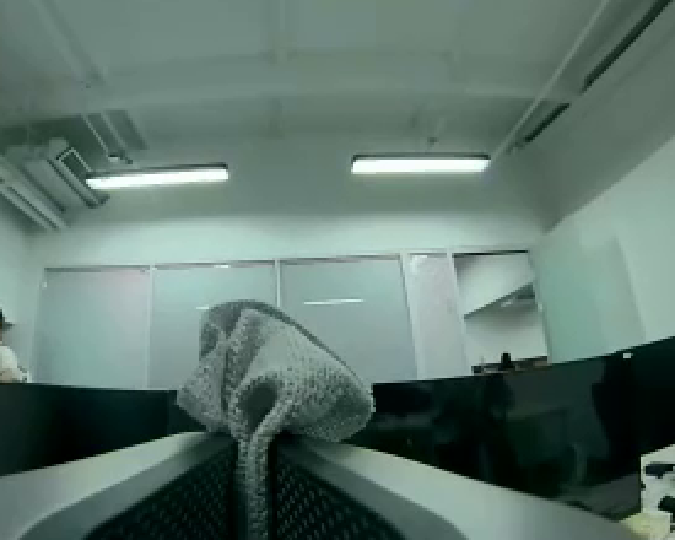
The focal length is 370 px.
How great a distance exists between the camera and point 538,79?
3.13m

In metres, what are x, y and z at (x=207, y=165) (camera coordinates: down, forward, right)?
(-0.808, 2.650, -0.980)

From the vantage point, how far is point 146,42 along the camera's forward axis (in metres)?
2.23

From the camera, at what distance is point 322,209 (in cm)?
358.5

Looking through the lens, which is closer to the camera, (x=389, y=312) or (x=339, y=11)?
(x=339, y=11)

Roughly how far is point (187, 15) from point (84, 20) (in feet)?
2.47

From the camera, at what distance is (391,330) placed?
3315mm

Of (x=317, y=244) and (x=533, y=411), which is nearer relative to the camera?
(x=533, y=411)

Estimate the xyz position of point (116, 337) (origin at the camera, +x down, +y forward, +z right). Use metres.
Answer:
(0.633, 2.912, -1.952)

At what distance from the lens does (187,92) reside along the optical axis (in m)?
2.57

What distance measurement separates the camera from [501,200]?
12.873ft

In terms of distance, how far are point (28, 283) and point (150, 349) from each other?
1.53 metres

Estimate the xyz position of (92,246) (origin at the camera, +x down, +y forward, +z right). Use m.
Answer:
(-0.219, 3.121, -2.393)

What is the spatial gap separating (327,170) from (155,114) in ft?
5.86

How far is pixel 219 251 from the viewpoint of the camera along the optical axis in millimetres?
3310

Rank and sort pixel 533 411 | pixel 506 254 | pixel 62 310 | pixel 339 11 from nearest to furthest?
pixel 533 411, pixel 339 11, pixel 62 310, pixel 506 254

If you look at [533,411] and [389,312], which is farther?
[389,312]

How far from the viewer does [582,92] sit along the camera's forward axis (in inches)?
125.60

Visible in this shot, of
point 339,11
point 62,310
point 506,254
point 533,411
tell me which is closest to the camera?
point 533,411

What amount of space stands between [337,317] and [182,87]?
2.34 meters

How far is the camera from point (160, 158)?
3493 millimetres

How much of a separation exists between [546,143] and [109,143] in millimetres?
4685

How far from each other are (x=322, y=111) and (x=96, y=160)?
239.1 centimetres
